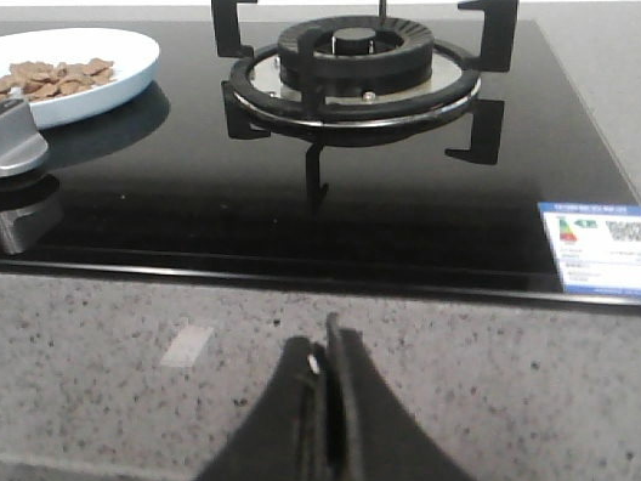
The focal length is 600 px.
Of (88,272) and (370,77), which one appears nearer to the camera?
(88,272)

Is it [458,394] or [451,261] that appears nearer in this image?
[458,394]

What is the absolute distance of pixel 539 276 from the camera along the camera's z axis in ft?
0.778

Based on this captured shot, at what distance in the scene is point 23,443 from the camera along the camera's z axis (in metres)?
0.188

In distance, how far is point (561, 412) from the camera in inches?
7.52

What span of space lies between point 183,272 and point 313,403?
17.1 centimetres

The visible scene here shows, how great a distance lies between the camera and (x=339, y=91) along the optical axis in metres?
0.385

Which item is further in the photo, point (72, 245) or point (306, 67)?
point (306, 67)

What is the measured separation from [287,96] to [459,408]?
257 millimetres

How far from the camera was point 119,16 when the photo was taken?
2.164 ft

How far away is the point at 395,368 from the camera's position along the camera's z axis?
20.7cm

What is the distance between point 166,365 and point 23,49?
0.396m

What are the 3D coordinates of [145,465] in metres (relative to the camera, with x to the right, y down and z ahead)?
(-0.052, 0.066, 0.180)

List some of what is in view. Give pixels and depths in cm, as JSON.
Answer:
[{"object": "meat", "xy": [32, 78], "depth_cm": 41.5}]

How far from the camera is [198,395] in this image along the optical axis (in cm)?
20.1

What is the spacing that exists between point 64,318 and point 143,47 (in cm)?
29.8

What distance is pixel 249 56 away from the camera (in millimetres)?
459

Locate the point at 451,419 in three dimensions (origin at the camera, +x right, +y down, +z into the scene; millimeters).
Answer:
(40, 55, 189)
